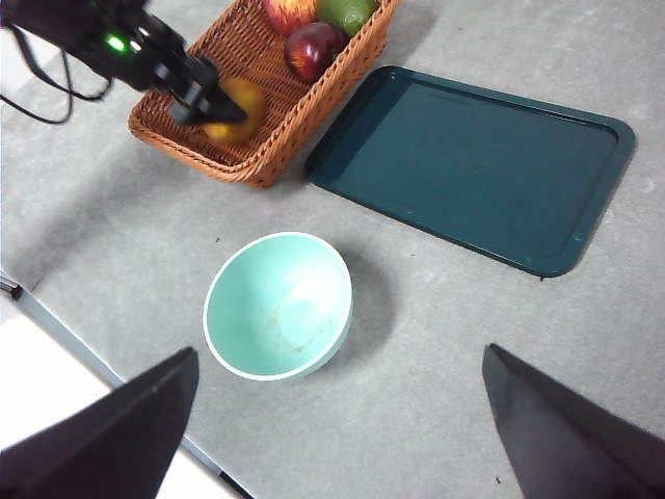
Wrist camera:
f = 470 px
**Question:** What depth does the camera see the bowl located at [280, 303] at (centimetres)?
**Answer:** 41.2 centimetres

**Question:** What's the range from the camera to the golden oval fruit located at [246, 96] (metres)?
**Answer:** 0.491 metres

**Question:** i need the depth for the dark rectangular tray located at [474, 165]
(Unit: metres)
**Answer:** 0.427 metres

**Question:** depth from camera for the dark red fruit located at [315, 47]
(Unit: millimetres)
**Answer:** 472 millimetres

